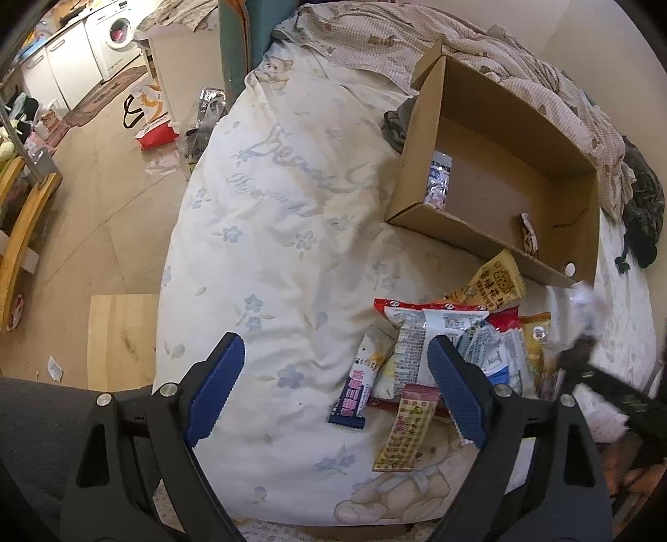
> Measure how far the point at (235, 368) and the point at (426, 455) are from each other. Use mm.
Close to 203 mm.
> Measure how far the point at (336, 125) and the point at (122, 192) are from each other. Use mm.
Close to 961 mm.
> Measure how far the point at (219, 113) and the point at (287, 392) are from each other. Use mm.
Close to 776 mm.
